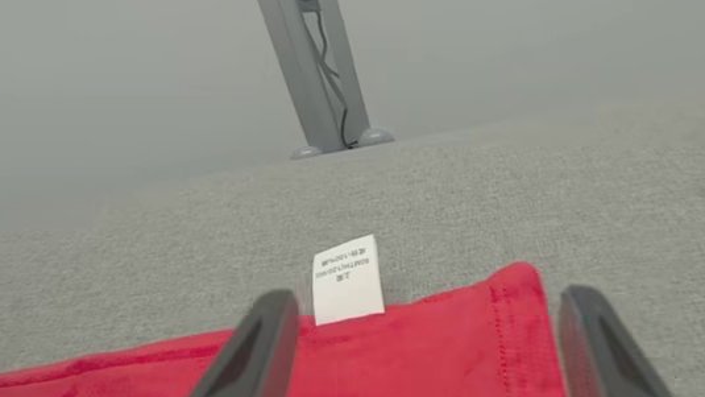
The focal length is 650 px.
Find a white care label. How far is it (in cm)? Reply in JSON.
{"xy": [343, 267], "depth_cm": 24.0}
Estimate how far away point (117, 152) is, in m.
0.675
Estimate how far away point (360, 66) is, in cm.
64.5
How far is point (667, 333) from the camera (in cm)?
22.0
